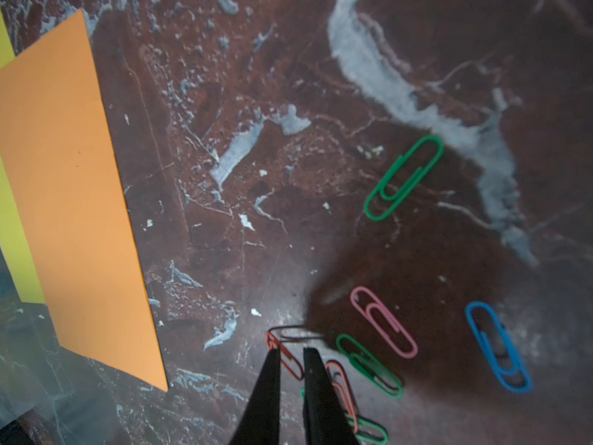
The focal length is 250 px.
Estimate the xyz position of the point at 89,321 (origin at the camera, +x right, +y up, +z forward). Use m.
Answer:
(-0.162, -0.072, 0.192)

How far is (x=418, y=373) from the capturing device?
0.090m

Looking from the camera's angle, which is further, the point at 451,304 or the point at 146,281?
the point at 146,281

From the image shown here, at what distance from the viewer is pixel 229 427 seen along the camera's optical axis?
0.476ft

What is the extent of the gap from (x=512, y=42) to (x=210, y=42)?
0.096 m

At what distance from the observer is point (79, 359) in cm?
22.1

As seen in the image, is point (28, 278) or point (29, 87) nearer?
point (29, 87)

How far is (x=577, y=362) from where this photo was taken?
70 mm

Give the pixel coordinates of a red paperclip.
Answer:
(285, 356)

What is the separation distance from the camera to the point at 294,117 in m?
0.088

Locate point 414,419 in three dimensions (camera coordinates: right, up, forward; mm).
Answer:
(44, -68, 94)

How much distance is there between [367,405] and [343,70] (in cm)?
11.6

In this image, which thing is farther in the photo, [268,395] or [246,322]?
[246,322]

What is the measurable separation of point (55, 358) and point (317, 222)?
320 mm

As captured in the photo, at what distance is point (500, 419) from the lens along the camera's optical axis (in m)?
0.082

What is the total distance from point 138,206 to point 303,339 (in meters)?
0.110

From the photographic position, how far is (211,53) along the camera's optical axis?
9.6 centimetres

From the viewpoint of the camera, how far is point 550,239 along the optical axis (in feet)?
0.219
